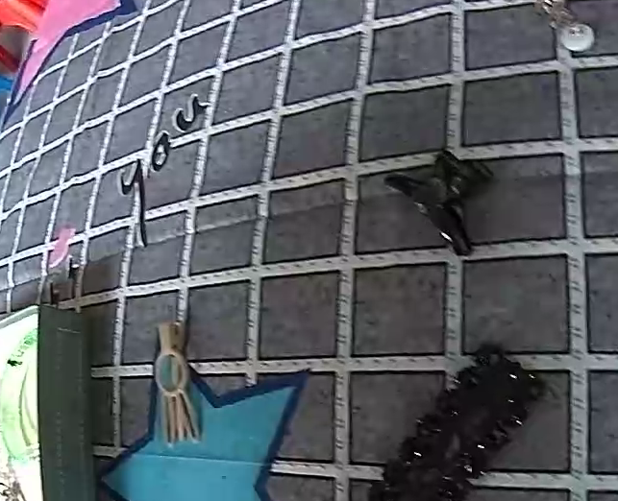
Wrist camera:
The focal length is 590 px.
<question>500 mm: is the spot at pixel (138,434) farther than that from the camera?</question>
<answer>No.</answer>
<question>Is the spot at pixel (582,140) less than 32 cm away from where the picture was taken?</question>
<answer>Yes.</answer>
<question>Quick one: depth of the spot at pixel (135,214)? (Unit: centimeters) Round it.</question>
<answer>31 cm.</answer>
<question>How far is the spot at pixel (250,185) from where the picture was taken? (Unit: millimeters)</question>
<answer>266 mm.</answer>
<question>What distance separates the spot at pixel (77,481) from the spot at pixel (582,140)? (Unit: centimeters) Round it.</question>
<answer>27 cm.</answer>
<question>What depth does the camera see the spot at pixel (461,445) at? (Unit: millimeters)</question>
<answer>178 mm.</answer>
